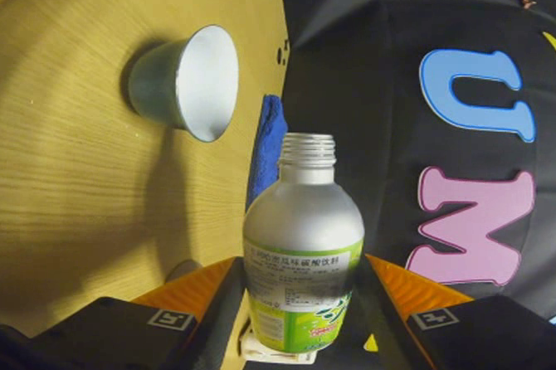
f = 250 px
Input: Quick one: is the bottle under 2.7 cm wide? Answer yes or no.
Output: No.
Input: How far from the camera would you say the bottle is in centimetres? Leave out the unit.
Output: 10.9
